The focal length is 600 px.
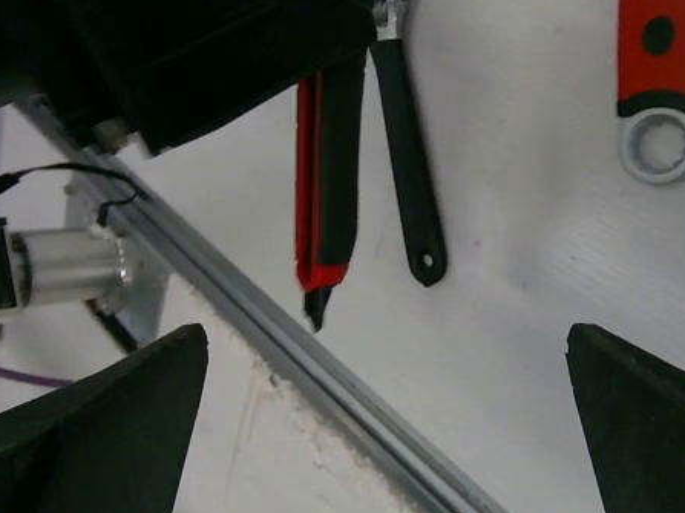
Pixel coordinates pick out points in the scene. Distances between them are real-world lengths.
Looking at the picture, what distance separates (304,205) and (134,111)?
0.077 meters

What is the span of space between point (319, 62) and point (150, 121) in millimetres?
59

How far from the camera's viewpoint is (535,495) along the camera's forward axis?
284 millimetres

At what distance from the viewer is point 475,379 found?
0.303 metres

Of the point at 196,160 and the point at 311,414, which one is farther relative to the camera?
the point at 196,160

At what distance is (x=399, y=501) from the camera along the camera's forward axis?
13.54 inches

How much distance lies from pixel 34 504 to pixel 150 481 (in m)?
0.038

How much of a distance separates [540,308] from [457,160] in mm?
83

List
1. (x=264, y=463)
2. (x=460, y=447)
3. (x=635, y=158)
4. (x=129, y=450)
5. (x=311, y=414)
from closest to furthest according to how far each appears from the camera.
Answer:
(x=129, y=450)
(x=635, y=158)
(x=460, y=447)
(x=311, y=414)
(x=264, y=463)

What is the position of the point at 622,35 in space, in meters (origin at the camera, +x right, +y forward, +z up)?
(0.107, 0.220, 0.085)

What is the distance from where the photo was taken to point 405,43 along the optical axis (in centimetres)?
31.2

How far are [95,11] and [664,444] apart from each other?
0.548 ft

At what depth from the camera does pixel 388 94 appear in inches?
12.37

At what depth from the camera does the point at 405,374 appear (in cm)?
33.7

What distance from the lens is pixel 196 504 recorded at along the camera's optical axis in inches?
20.12

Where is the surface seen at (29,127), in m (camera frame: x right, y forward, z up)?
(-0.342, 0.683, 0.142)

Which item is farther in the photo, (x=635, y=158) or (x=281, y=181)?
(x=281, y=181)

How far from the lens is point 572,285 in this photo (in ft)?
0.852

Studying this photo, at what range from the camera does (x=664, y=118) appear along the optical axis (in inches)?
8.53

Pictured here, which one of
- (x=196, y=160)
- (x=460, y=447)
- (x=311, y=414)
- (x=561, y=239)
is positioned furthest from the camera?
(x=196, y=160)

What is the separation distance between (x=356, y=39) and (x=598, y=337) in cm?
13.3

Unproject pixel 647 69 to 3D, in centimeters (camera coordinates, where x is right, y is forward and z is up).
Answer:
(11.4, 21.4, 7.0)

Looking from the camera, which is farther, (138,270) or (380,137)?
(138,270)
